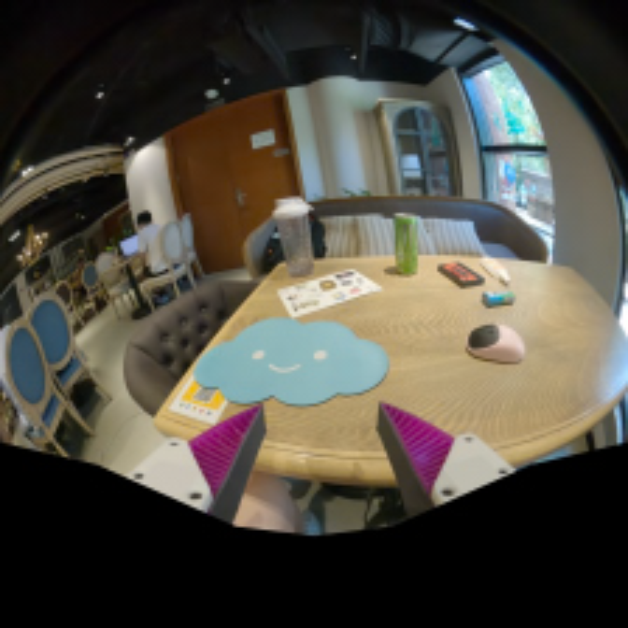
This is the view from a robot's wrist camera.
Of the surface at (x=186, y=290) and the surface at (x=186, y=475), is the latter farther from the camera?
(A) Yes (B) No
B
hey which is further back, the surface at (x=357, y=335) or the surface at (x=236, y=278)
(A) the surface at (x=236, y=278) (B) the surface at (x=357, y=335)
A
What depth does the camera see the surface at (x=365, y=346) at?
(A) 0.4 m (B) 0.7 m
A
